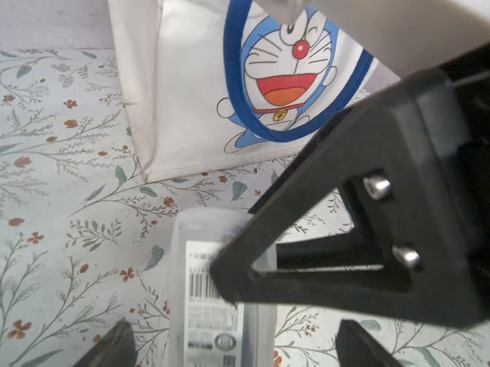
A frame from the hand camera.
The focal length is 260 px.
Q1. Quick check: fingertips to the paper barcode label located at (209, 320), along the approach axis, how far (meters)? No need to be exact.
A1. Along the tool axis, the paper barcode label located at (209, 320) sits beyond the tool tip by 0.01 meters.

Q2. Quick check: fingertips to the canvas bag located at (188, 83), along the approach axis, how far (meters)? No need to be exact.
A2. Along the tool axis, the canvas bag located at (188, 83) sits beyond the tool tip by 0.19 meters.

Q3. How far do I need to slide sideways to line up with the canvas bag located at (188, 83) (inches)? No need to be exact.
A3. Taken left-right from the claw, the canvas bag located at (188, 83) is located 2 inches to the left.

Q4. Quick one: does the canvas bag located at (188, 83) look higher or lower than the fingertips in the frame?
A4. In the frame, the canvas bag located at (188, 83) appears higher than the fingertips.

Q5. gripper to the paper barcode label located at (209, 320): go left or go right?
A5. Measured against the claw, the paper barcode label located at (209, 320) lies left.

